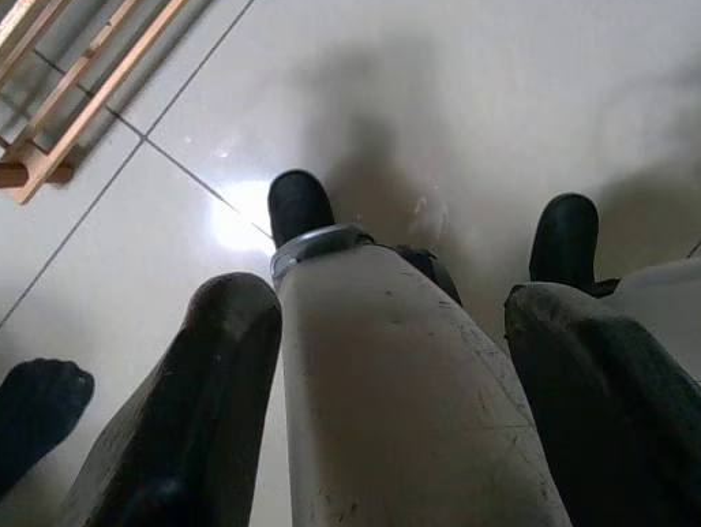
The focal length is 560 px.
Q: Give me the depth of the point at column 186, row 243. In centimeters, please.
A: 62
Q: Give me the depth of the point at column 116, row 311. In centimeters, please.
A: 63
Q: Give me the depth of the point at column 12, row 220. In centimeters, please.
A: 60
Q: Give me the depth of the point at column 87, row 189. In centimeters, please.
A: 59
Q: Give me the depth of the point at column 666, row 377. In centimeters, please.
A: 7
Q: Give me the depth of the point at column 666, row 163. In centimeters, please.
A: 62
Q: Find the depth of the point at column 679, row 310. In centimeters, please.
A: 35
Q: Kindly provide the distance between the point at column 666, row 377 and the point at column 87, row 189. In centimeters, please.
A: 62
